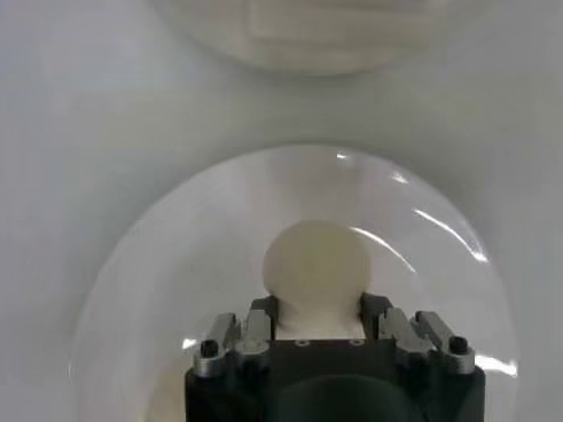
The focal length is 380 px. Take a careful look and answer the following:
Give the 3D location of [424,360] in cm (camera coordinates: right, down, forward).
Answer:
(5.7, 5.9, 14.4)

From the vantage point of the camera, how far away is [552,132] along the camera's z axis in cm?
30.9

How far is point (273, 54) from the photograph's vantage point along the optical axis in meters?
0.29

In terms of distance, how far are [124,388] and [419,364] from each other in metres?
0.20

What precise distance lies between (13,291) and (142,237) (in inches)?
3.96

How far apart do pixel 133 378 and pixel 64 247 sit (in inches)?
4.00

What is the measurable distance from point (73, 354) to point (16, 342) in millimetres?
54

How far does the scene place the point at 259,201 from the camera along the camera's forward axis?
0.27m

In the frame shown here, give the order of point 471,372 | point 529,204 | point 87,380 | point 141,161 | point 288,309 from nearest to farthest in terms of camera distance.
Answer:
point 471,372
point 288,309
point 87,380
point 141,161
point 529,204

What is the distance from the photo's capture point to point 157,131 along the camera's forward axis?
0.911 ft

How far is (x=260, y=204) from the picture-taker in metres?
0.27

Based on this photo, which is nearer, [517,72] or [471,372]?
[471,372]

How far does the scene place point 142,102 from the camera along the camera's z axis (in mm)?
277

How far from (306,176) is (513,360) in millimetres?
217

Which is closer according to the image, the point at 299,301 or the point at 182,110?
the point at 299,301

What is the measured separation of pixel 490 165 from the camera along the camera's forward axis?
30.3 centimetres

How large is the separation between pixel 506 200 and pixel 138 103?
0.30m

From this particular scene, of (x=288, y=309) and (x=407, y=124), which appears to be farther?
(x=407, y=124)

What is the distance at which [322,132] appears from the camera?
290mm

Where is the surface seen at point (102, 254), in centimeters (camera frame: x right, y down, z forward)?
(-12.5, 3.0, 27.0)

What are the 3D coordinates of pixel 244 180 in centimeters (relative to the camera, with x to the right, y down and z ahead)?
(-2.4, -2.1, 25.9)

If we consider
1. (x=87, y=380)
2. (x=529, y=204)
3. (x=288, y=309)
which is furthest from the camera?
(x=529, y=204)

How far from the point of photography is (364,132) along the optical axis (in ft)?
0.96
